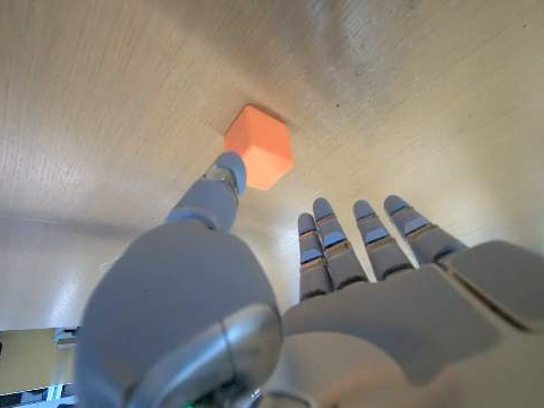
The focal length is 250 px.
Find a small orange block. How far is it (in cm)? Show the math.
Position in the image: (256, 136)
Edge pixels: (234, 123), (283, 172)
Size in the image = √((283 − 234)² + (172 − 123)²) = 69 px
Real size ≈ 5.3 cm
Depth = focal length × real size ÷ size in the image = 250 × 5.3 ÷ 69 = 19.2 cm
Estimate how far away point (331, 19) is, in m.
0.155
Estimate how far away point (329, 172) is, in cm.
28.8
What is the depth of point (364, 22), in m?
0.159
